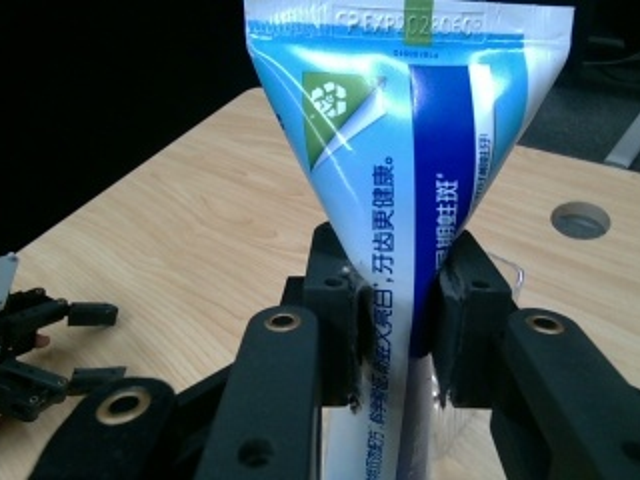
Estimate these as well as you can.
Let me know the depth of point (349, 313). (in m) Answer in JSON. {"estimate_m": 0.076}
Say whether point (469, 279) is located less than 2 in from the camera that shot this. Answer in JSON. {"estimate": false}
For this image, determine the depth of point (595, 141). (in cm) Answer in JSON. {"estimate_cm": 132.9}
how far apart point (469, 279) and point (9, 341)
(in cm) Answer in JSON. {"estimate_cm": 40.2}
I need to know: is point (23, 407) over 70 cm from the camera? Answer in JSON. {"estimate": false}
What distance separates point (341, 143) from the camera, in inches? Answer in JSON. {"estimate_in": 2.8}
